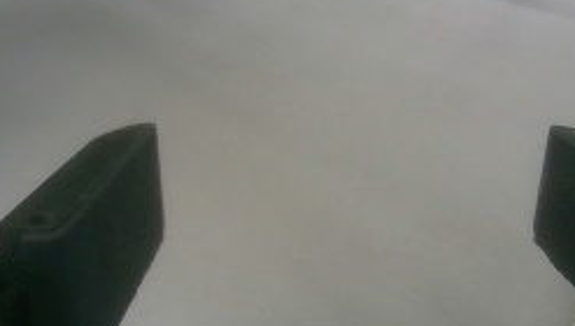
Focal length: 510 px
**Question:** depth check: the surface at (x=140, y=210) vs the surface at (x=243, y=324), which is farther
**Answer:** surface at (x=243, y=324)

**Question:** How far into the scene is the surface at (x=303, y=36), counting from the camera in cm? Just the number.
**Answer:** 29

**Question:** what is distance of the surface at (x=375, y=10) to the camera
In cm, please. Just the number.
**Answer:** 30

**Question:** From this vantage point, how far off is the surface at (x=247, y=140) in cm? Just the number.
**Answer:** 24

**Question:** quick check: the surface at (x=36, y=278) or the surface at (x=531, y=252) closer to cam?
**Answer:** surface at (x=36, y=278)

**Question:** How far apart, point to point, are the surface at (x=531, y=252) and the surface at (x=36, y=278) in cm? Just the number.
**Answer:** 17

